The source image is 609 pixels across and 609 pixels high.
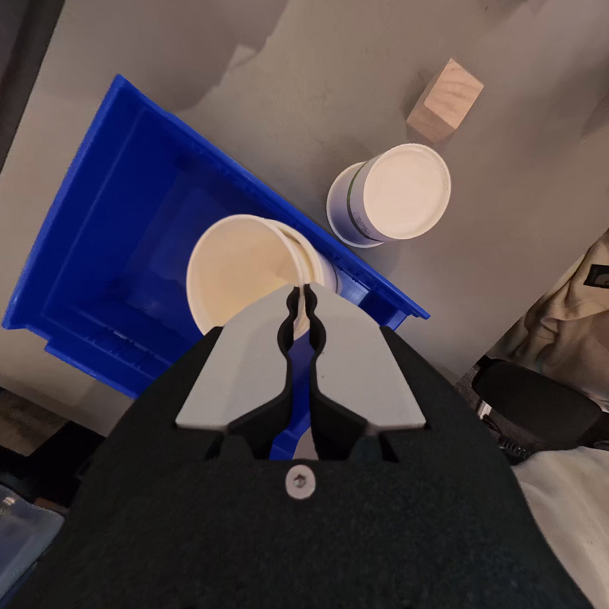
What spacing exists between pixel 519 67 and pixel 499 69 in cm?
2.0

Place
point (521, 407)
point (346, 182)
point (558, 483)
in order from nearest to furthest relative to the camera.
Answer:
point (346, 182) < point (558, 483) < point (521, 407)

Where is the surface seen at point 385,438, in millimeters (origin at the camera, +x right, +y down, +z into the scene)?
(19, 32, 60)

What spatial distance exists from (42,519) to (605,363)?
0.75 meters

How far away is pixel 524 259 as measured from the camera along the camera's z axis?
30.5cm

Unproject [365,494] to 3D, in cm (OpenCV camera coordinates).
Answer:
(1.1, 3.5, 4.7)

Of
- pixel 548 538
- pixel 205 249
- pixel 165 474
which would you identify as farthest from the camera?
pixel 548 538

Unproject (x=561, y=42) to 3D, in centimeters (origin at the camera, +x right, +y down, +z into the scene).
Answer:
(24.8, -25.3, 24.7)

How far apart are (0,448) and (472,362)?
63.8 centimetres

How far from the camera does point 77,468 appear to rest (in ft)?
1.29

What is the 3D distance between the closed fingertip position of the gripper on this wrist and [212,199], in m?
0.20

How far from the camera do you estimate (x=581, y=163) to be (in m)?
0.28

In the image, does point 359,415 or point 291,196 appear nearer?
point 359,415

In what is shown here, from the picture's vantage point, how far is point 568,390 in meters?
0.40

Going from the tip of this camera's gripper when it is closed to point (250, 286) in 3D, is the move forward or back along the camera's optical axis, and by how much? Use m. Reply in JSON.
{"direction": "forward", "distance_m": 0.035}

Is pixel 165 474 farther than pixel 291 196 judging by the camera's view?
No

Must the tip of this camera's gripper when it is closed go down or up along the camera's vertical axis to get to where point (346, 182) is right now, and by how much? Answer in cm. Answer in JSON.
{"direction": "up", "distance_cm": 10.2}

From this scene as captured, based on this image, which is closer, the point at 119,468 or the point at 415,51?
the point at 119,468

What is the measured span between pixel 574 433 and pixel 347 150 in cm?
57.8

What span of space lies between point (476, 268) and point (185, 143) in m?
0.33

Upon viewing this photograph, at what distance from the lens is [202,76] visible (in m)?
0.25

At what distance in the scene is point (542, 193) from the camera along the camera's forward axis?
0.936 ft

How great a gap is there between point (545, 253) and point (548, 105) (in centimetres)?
15.4

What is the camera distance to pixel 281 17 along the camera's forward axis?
23.7 cm

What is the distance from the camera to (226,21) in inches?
9.31

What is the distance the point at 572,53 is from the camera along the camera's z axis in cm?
25.0

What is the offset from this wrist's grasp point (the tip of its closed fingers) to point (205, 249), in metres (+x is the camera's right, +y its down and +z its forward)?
(-0.061, -0.025, 0.017)
